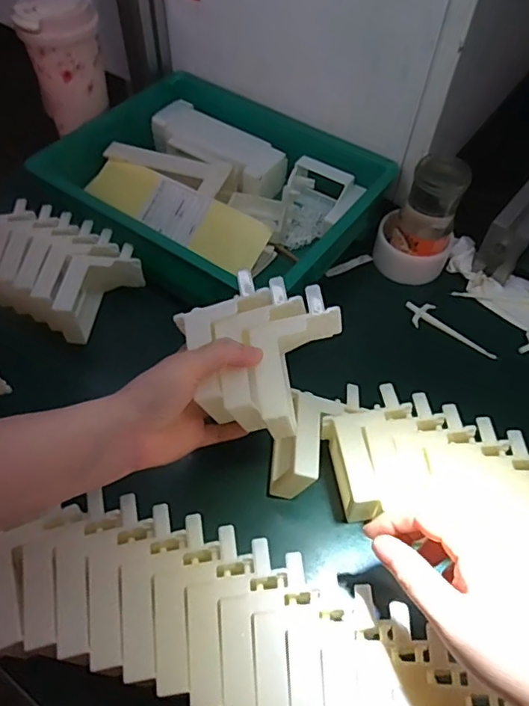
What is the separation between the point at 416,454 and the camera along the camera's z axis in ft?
1.391

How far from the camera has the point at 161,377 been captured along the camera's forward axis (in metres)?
0.348

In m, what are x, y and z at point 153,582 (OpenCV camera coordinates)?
(-0.077, 0.159, 0.360)

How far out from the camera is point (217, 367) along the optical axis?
0.360 meters

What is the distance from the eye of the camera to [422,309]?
579mm

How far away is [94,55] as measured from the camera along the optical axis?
617mm

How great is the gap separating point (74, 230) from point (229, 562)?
15.36 inches

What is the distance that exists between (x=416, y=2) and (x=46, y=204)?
43.5cm

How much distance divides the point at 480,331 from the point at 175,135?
0.463 m

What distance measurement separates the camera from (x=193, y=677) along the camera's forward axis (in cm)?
32.8

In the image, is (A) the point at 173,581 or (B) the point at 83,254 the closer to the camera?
(A) the point at 173,581

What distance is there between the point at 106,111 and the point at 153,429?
506mm

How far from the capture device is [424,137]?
571 millimetres

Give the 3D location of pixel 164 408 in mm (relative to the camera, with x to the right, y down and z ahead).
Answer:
(-67, 37, 344)

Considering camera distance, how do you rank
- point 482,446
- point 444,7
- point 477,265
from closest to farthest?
1. point 482,446
2. point 444,7
3. point 477,265

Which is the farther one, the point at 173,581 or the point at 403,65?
the point at 403,65

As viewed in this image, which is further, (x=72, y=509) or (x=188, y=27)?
(x=188, y=27)

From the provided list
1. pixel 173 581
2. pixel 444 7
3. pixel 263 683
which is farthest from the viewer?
pixel 444 7

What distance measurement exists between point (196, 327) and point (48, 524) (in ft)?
0.594

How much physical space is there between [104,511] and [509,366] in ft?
1.382

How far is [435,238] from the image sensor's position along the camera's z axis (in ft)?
1.853

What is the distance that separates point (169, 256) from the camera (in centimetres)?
55.7

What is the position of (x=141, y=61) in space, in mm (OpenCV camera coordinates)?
(-166, -394, 701)
